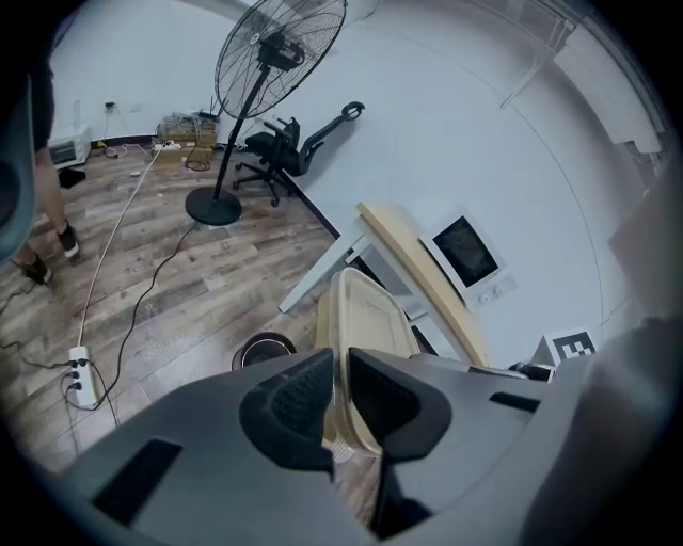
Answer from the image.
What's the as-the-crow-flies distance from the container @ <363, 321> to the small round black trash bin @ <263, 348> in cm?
64.3
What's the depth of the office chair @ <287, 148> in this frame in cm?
127.9
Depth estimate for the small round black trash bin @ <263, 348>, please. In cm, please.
62.0
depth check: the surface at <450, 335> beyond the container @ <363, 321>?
Yep
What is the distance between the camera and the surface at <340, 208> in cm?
178.3
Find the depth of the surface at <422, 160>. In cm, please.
123.2
